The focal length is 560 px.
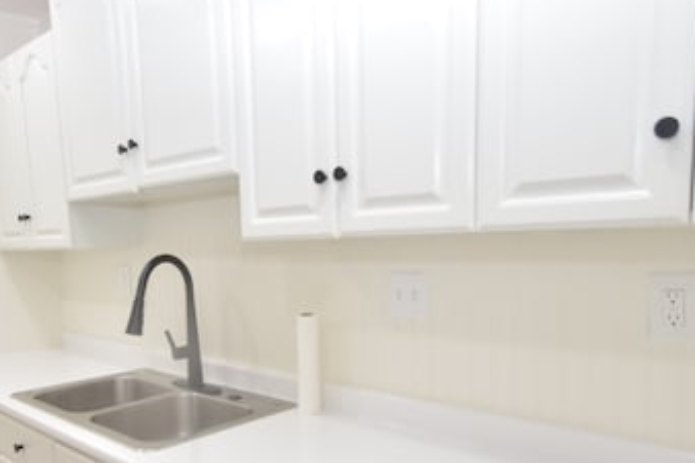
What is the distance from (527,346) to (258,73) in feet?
2.79

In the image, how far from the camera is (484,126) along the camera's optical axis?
1040 millimetres

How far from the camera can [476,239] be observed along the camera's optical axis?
1.34 m

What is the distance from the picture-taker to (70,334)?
253cm

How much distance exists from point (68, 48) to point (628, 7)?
5.21 feet

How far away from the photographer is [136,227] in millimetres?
2135

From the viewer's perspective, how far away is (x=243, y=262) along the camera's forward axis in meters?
1.82

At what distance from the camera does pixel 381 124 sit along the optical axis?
45.4 inches

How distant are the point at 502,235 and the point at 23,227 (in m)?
1.87

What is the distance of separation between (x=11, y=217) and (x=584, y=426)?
7.27 feet

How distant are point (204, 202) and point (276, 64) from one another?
0.78 metres

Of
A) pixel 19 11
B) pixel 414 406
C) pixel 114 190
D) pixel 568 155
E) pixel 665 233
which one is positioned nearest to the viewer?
pixel 568 155

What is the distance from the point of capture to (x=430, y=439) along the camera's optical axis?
4.42 ft

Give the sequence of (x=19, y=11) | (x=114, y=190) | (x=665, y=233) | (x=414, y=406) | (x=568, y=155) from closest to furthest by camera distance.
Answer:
(x=568, y=155), (x=665, y=233), (x=414, y=406), (x=114, y=190), (x=19, y=11)

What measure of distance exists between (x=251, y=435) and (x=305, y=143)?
0.72 metres

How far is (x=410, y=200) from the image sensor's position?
3.70ft

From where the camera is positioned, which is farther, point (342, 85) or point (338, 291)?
point (338, 291)

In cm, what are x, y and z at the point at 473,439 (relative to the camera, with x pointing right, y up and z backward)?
(28, -48, -130)

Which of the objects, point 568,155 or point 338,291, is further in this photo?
point 338,291

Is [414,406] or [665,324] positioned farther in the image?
[414,406]

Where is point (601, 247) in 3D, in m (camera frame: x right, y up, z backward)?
(0.48, -0.04, -1.19)

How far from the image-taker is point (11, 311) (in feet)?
7.86

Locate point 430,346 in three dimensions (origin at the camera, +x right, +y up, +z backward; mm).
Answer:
(194, -287, -1405)
